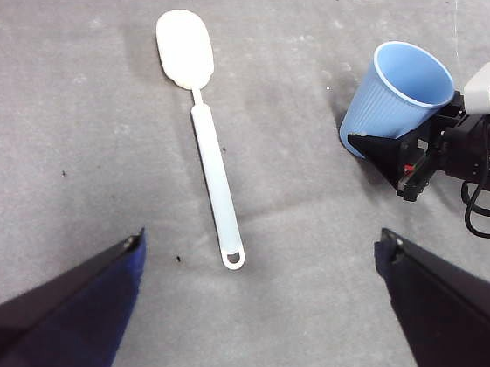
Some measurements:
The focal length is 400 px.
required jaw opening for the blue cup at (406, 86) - 67 mm
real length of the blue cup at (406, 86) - 119 mm
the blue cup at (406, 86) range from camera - 401 mm
